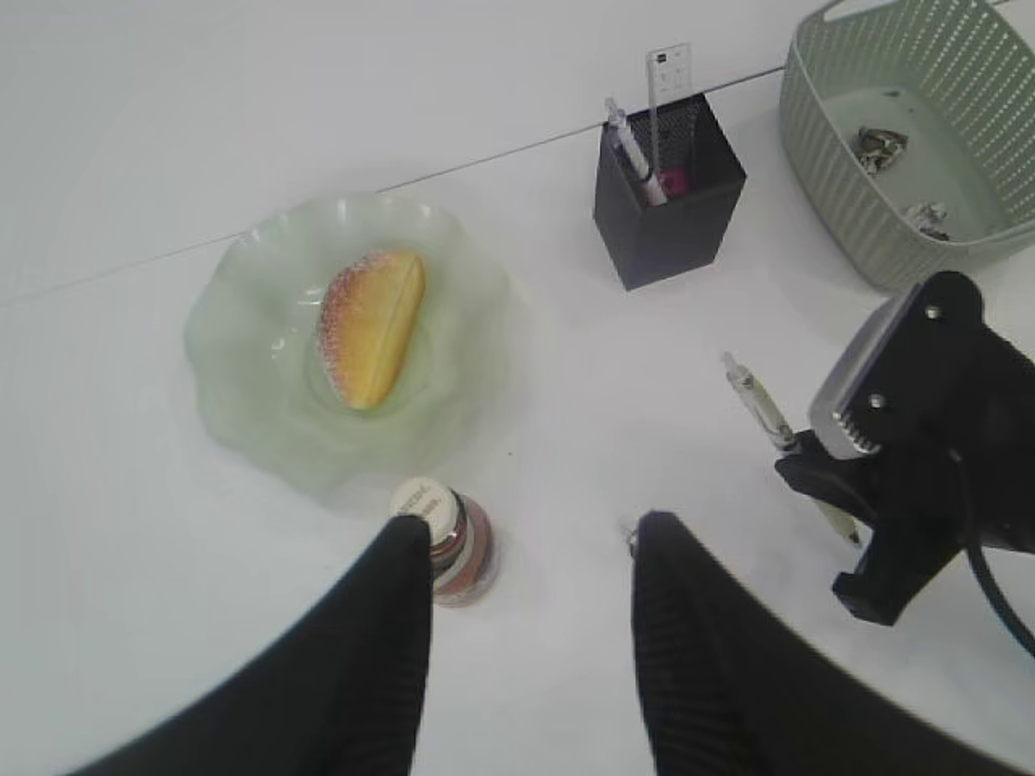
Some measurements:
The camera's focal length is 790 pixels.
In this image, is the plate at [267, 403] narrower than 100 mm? No
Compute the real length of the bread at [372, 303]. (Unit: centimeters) It's 10.6 cm long.
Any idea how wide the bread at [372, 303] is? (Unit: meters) I'd estimate 0.060 m.
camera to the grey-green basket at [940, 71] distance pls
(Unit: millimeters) Maybe 625 mm.
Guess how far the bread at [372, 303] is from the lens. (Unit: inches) 20.8 in or so.
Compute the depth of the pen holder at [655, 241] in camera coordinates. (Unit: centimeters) 53.5 cm.
